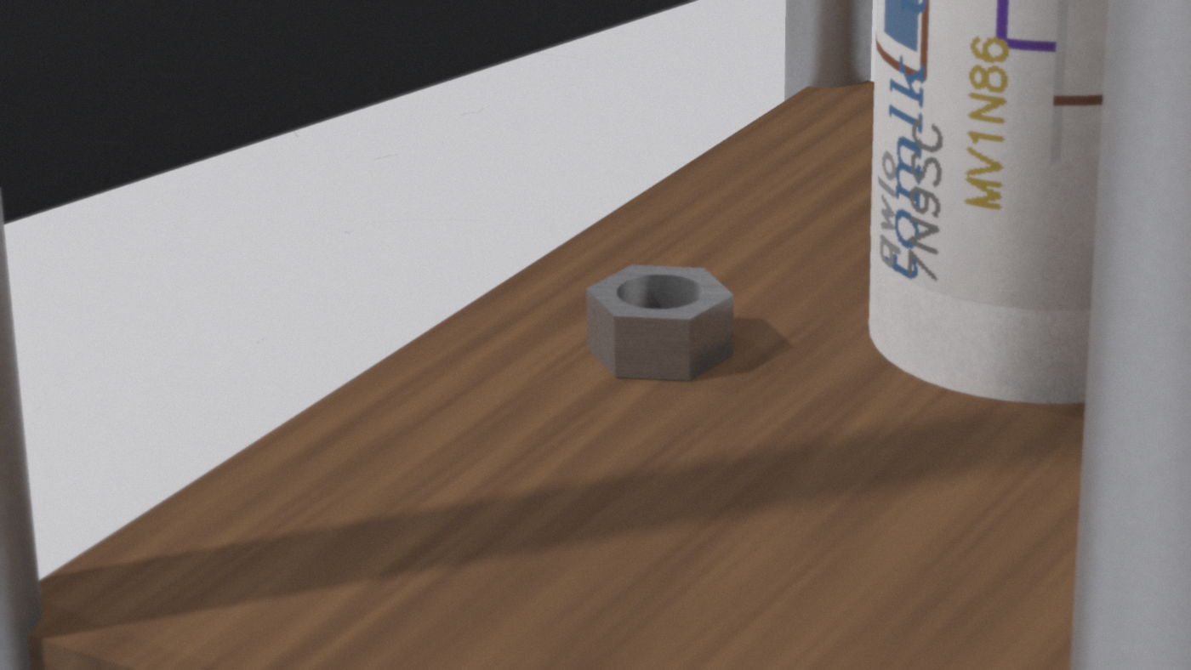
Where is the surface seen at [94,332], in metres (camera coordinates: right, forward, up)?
(-0.083, 0.518, 0.000)

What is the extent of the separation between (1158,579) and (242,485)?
0.562 ft

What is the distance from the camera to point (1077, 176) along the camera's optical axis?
0.438 m

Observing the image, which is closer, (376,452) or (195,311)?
(376,452)

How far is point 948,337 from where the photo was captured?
454 millimetres

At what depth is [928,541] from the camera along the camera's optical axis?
0.415 m

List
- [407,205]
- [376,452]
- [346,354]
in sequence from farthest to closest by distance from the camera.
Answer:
[407,205] > [346,354] > [376,452]

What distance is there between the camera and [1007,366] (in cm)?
45.1

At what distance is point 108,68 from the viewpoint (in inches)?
125.65

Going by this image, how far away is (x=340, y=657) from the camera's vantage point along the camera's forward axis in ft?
1.276

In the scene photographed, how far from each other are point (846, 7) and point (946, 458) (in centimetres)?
15.4

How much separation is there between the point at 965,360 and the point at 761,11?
224mm

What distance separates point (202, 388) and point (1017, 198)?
5.44 inches

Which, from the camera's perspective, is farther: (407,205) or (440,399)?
(407,205)

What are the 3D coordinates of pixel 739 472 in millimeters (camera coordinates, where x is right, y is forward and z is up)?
(20, 434, -19)

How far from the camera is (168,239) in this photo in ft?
1.818

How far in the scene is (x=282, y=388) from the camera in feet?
1.630
